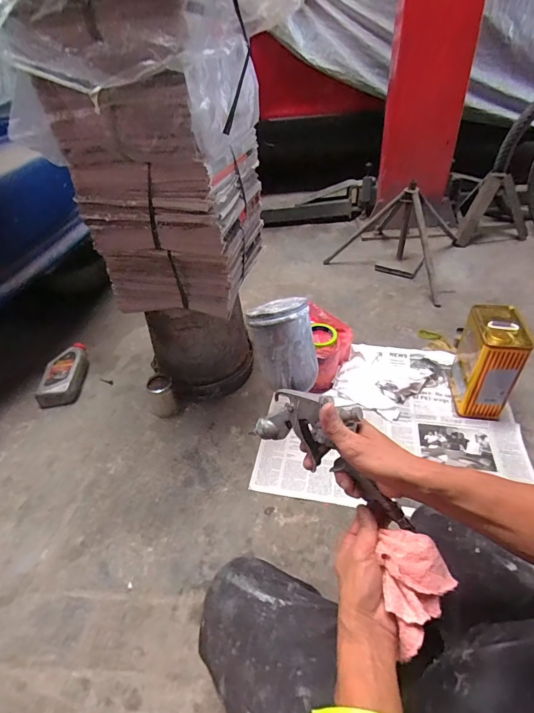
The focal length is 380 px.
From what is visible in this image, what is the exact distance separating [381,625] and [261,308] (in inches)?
14.10

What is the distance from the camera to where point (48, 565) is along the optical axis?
30.48 inches

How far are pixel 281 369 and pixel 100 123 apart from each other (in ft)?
1.736

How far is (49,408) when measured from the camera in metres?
1.116

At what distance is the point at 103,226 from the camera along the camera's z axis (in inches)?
30.18

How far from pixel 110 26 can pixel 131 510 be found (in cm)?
88.6

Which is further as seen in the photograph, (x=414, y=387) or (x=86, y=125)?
(x=414, y=387)

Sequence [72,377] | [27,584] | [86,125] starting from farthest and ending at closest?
[72,377]
[27,584]
[86,125]

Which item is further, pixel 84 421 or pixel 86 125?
pixel 84 421

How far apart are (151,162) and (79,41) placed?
18.5cm

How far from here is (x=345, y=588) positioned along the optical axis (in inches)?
15.58

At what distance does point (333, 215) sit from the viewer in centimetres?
206.2

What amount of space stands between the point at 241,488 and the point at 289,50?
6.884 ft

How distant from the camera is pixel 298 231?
2.009m

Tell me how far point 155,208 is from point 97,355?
73.6 centimetres

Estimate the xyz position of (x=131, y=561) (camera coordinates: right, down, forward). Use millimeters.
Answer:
(-278, 421, 775)

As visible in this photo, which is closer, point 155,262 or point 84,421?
point 155,262

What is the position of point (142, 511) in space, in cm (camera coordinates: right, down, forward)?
(-28.4, 35.2, 86.2)

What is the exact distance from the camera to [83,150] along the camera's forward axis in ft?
2.301

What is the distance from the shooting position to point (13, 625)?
0.718 metres

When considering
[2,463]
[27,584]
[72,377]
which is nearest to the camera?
[27,584]

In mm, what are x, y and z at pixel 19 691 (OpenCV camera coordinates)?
(-433, 585, 660)

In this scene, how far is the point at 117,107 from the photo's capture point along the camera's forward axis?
2.083 ft
